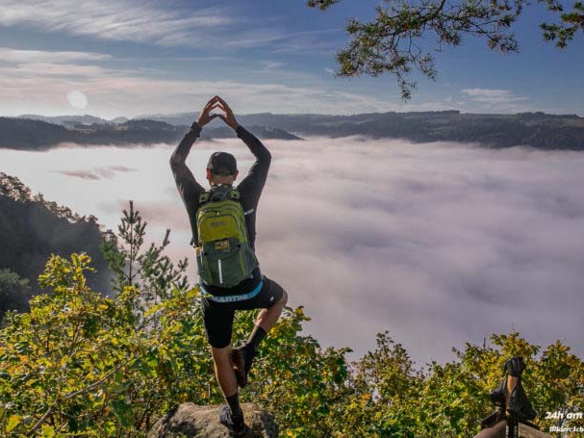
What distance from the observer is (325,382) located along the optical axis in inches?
309

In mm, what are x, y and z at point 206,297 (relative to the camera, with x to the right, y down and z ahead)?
(-970, 889, 4356)

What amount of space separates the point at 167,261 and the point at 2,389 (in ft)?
42.0

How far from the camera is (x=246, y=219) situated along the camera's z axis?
4.35 m

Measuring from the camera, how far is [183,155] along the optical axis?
450 cm

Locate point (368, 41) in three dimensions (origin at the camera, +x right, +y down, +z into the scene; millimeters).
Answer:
(1544, -3619, 7986)

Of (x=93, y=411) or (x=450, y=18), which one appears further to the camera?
(x=450, y=18)

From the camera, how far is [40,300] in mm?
5756

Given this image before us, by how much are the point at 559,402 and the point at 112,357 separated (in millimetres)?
10066

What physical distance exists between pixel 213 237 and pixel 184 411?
3.22 m

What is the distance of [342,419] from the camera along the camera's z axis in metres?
11.0

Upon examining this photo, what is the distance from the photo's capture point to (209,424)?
17.2ft

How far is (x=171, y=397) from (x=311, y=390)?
241 centimetres

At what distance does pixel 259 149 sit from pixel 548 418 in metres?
8.92

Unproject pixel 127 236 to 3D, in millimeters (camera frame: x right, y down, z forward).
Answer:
(-6320, 665, 14739)

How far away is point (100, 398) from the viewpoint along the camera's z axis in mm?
4006

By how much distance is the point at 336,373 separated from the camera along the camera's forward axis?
7433 millimetres

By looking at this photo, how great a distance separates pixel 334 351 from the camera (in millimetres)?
8070

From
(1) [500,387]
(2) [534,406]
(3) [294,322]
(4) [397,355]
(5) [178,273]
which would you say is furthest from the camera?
(4) [397,355]

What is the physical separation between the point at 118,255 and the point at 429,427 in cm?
945

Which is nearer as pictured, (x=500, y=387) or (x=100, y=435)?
(x=500, y=387)

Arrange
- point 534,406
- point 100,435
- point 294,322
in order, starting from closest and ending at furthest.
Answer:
point 100,435
point 294,322
point 534,406

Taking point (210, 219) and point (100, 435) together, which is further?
point (100, 435)
